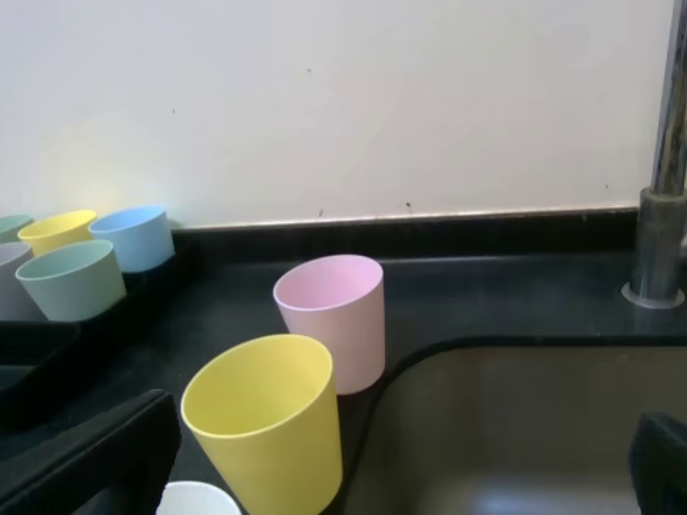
How far is the pink cup at x=328, y=292 from the end of the gripper fingers (centimetres)? Reply in plain English.
The distance separating the pink cup at x=328, y=292 from the fingertips is 27.1 centimeters.
Okay so which is closer to the fingers, the faucet or the yellow cup at x=258, y=402? Reply in plain English.
Between the yellow cup at x=258, y=402 and the faucet, the end-of-arm tool is nearest to the yellow cup.
What distance lies between the green cup at x=70, y=278 and the tips of the gripper (centimetres)? Reply in plain English.
Distance from the claw tips to the green cup at x=70, y=278 is estimated at 40.4 centimeters.
